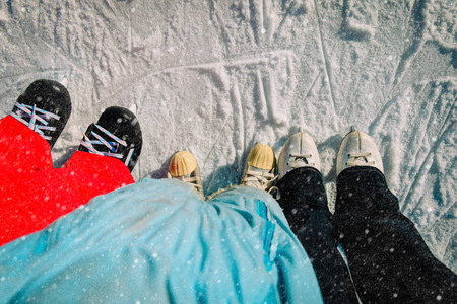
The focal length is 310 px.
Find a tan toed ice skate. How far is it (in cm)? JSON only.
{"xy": [186, 170], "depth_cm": 69.0}
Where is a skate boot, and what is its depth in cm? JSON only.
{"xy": [44, 108], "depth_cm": 68.6}
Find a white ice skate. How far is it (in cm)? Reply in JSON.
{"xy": [298, 154], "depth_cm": 66.2}
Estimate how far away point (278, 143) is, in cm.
71.1
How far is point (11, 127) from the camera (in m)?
0.645
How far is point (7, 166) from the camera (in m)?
0.564
